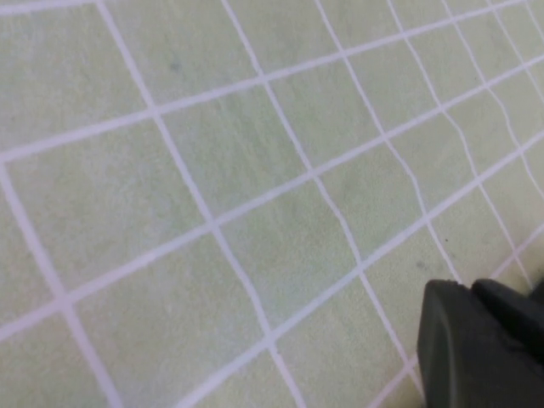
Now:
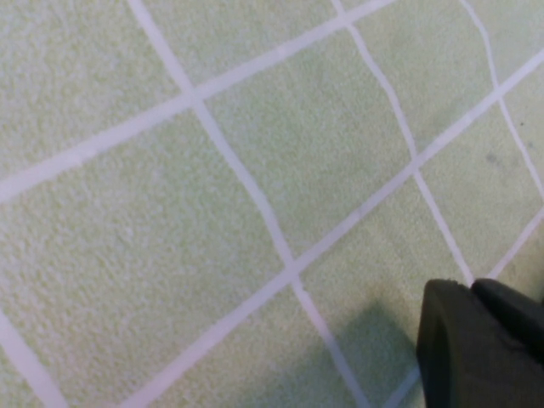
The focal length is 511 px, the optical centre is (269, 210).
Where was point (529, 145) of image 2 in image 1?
[453, 256]
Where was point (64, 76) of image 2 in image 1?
[137, 214]
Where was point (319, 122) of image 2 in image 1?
[291, 240]
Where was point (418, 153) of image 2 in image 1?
[362, 260]
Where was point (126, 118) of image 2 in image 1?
[170, 238]
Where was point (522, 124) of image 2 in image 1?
[446, 241]
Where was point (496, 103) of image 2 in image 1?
[425, 225]
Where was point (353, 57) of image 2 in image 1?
[316, 197]
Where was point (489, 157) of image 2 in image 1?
[418, 264]
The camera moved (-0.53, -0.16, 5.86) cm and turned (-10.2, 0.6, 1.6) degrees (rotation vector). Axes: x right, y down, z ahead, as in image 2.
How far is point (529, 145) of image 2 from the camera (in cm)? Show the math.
Same point in image 1: (453, 256)
Lens distortion: small
Corrected for the turn = (453, 256) rotated by (10.2, -0.6, -1.6) degrees = (447, 160)
Parallax in x = 447 - 529 = -82 px
Pixels from centre = 447 - 269 = 178 px
Depth = (focal length * move right - pixels from centre * move ahead) / parallax = (511 * (-0.53) - 178 * 5.86) / (-82) = (-270.83 - 1043.08) / (-82) = -1313.91 / (-82) = 16.0 cm
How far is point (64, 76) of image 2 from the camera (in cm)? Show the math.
Same point in image 1: (137, 214)
Lens distortion: small
Corrected for the turn = (137, 214) rotated by (10.2, -0.6, -1.6) degrees = (128, 126)
Parallax in x = 128 - 64 = 64 px
Pixels from centre = 128 - 269 = -141 px
Depth = (focal length * move right - pixels from centre * move ahead) / parallax = (511 * (-0.53) - (-141) * 5.86) / 64 = (-270.83 - (-826.26)) / 64 = 555.43 / 64 = 8.7 cm
